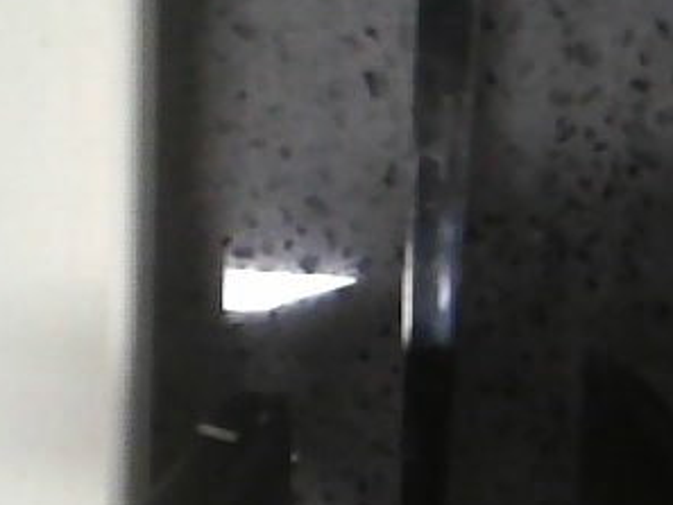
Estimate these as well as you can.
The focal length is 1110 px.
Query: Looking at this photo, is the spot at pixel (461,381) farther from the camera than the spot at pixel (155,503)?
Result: yep
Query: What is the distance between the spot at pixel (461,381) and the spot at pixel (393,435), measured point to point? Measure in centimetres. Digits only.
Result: 1.1
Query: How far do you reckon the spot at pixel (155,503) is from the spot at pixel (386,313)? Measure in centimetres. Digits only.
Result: 5.0
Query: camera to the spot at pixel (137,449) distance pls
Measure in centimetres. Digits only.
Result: 14.0
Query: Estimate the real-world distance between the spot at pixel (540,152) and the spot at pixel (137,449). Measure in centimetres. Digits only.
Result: 6.1
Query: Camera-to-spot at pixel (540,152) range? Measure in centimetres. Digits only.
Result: 12.9
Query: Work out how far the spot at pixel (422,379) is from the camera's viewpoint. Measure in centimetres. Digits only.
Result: 13.6
